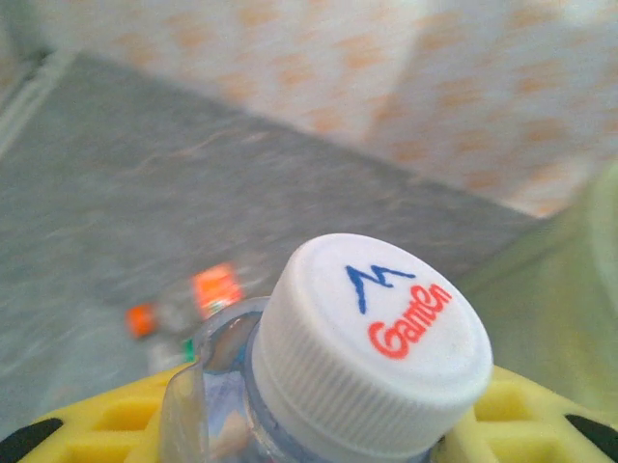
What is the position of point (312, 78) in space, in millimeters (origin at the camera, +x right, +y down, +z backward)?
(11, -212, -522)

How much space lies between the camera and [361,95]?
1.749ft

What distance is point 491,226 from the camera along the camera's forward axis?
2.127 feet

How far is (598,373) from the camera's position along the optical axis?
24.9 cm

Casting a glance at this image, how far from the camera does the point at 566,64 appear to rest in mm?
446

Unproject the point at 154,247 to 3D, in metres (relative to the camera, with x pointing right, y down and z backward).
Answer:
(-0.179, 0.018, -0.452)

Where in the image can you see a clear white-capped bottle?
(372, 328)

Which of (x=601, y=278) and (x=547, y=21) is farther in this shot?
(x=547, y=21)

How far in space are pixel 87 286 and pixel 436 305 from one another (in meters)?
0.434

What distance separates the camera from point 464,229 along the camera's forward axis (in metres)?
0.625

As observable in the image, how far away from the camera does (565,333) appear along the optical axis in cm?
26.8

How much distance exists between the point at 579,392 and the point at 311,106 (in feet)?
1.516

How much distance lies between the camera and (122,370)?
38.6 centimetres

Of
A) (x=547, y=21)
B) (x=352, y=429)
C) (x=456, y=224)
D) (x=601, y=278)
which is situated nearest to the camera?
(x=352, y=429)

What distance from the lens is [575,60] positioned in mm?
441

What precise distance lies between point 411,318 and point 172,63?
1.901 ft

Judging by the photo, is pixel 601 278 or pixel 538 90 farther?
pixel 538 90

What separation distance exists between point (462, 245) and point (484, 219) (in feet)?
0.269
